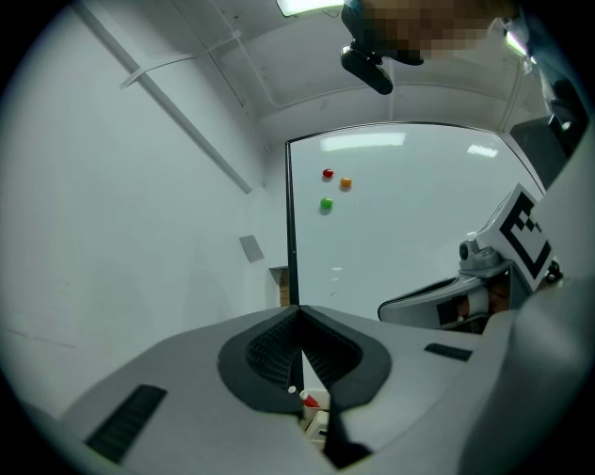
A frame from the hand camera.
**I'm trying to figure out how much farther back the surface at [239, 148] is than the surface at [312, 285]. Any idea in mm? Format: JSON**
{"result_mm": 886}

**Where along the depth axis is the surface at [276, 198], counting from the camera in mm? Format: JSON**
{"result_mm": 1365}

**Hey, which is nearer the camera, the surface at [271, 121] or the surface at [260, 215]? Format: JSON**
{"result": "surface at [260, 215]"}

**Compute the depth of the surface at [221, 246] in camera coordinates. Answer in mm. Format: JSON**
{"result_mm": 872}

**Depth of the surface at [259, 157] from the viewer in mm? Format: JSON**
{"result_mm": 1505}

